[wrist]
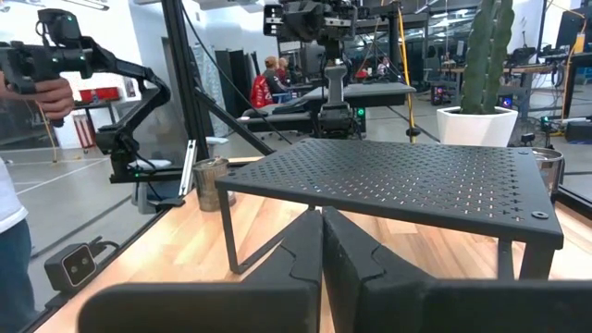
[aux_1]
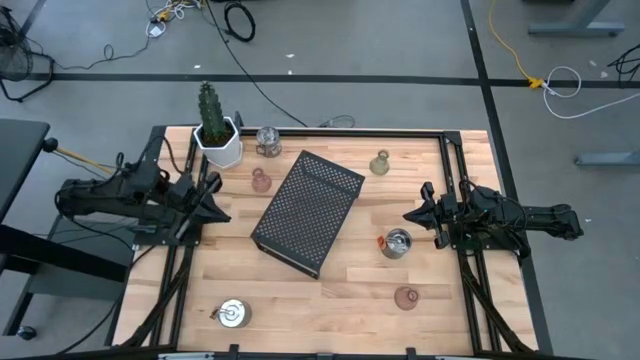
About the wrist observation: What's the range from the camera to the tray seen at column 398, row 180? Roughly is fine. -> The tray seen at column 398, row 180 appears at a camera distance of 0.3 m.
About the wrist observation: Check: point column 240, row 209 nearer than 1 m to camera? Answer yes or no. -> Yes.
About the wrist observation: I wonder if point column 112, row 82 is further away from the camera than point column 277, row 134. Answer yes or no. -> Yes.
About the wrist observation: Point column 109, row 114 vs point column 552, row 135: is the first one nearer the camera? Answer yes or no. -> No.
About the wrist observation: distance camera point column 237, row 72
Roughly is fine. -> The range from the camera to point column 237, row 72 is 4.7 m.
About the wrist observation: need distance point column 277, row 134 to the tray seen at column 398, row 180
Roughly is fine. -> From point column 277, row 134 to the tray seen at column 398, row 180 it is 1.0 m.
